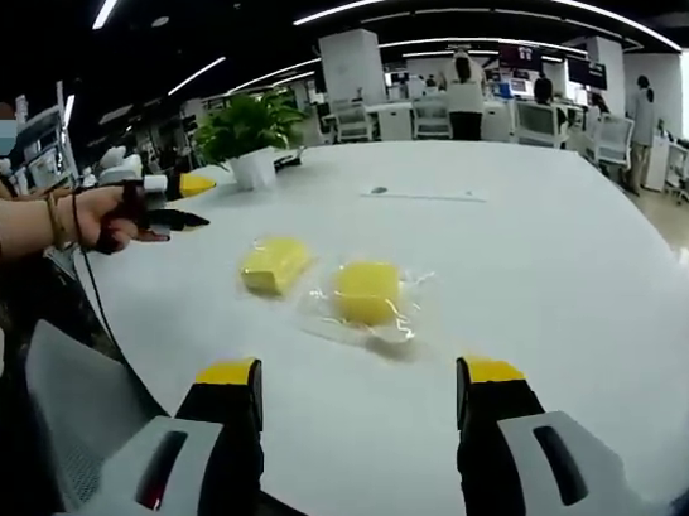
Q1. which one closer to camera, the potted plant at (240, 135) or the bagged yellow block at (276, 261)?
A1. the bagged yellow block

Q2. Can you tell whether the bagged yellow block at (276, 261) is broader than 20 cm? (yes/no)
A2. no

